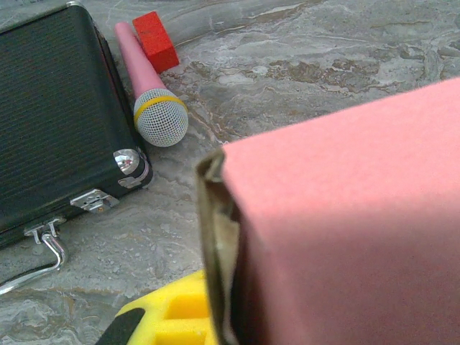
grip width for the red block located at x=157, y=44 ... 3.1 cm.
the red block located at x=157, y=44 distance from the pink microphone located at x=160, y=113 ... 10.2 cm.
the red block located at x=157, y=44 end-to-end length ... 6.6 cm.
